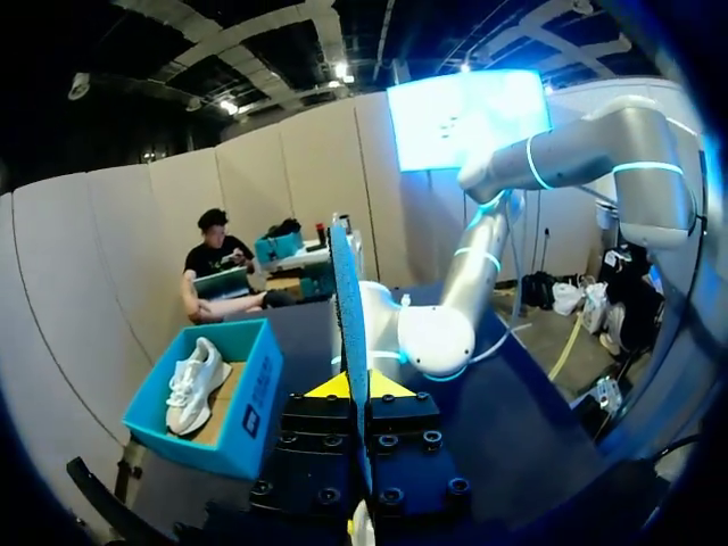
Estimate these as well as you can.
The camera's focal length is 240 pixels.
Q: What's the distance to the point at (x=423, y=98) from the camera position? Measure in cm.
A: That's 117.7 cm.
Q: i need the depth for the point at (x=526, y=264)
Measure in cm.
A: Roughly 201.1 cm.
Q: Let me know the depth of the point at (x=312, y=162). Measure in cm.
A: Depth: 190.8 cm.
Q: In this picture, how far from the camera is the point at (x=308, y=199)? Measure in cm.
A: Around 204.9 cm.
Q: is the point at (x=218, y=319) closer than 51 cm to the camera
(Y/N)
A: N
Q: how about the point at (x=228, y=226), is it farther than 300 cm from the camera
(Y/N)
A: N
